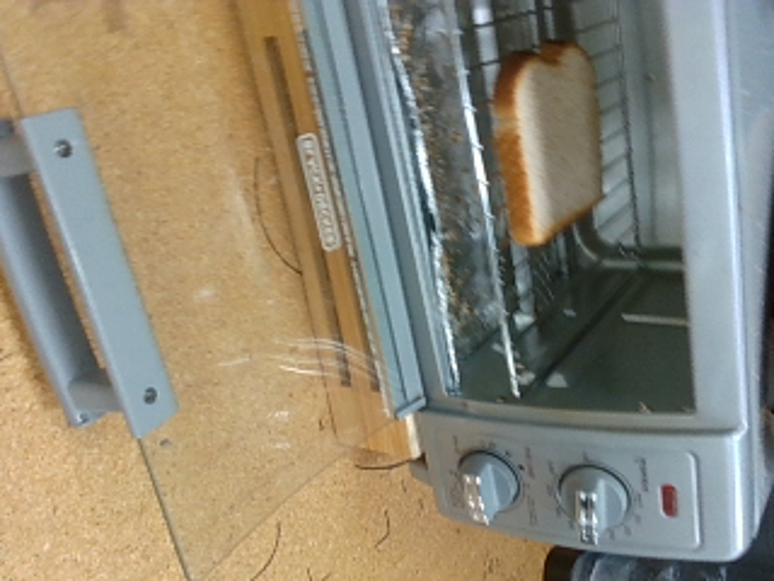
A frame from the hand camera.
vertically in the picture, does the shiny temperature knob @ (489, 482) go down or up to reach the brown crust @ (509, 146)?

up

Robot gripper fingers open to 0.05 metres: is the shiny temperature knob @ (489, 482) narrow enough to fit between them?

yes

